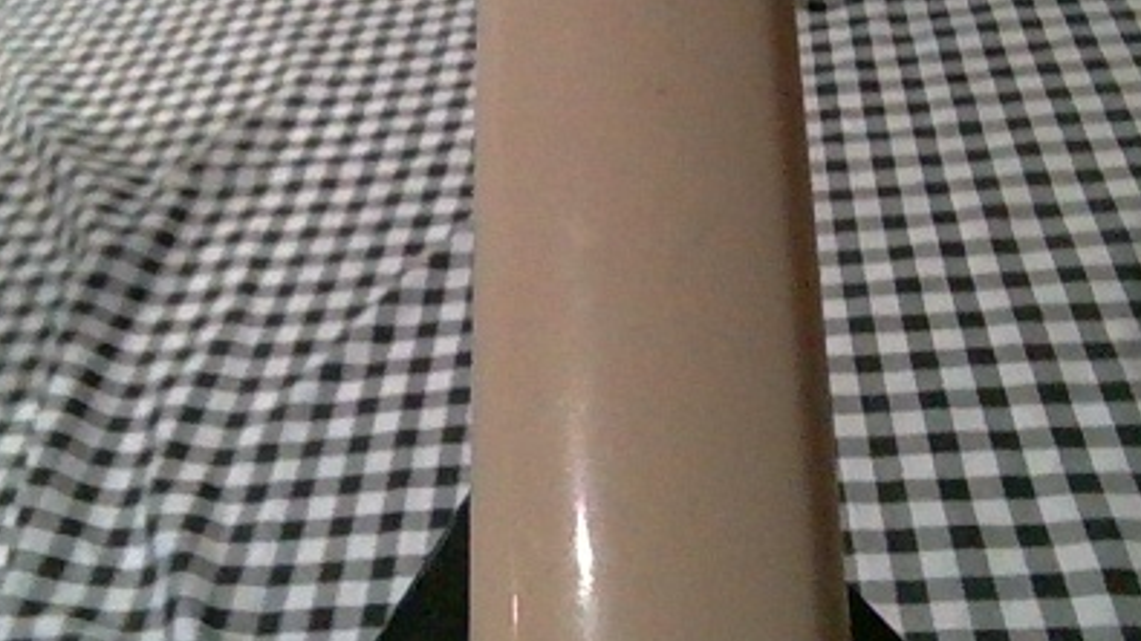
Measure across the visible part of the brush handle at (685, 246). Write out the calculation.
Actual size: about 2.3 cm
Opposite edges: (478, 253), (813, 242)
Apparent size = sqrt((813 - 478)^2 + (253 - 242)^2) = 335 px
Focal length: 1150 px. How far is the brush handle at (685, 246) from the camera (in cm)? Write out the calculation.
Distance from the camera = focal length * actual size / apparent size = 1150 * 2.3 / 335 = 7.9 cm
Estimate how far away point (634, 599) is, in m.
0.069
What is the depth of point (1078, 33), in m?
0.580
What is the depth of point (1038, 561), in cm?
38.2
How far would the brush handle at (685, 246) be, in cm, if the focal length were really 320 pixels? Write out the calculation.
Distance from the camera = focal length * actual size / apparent size = 320 * 2.3 / 335 = 2.2 cm
